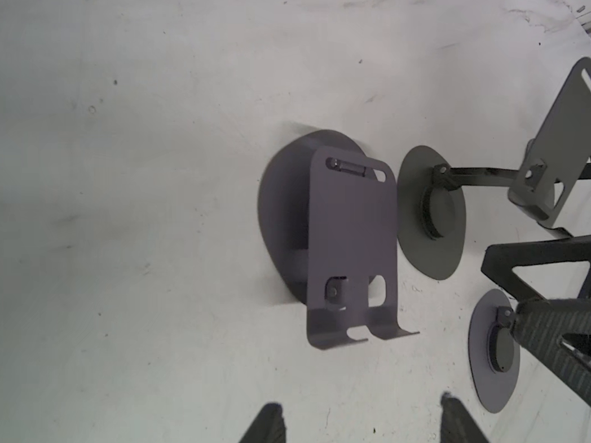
Question: What distance separates the stand at pixel (344, 240) from the camera?
Answer: 173 millimetres

Question: What depth would a depth sensor at the camera report for point (371, 112)?
Answer: 220 millimetres

Question: What's the as-the-crow-flies distance from point (449, 84) to the stand at pixel (344, 240)?
Answer: 180 millimetres

Question: Point (32, 1) closer than point (229, 287)?
Answer: yes

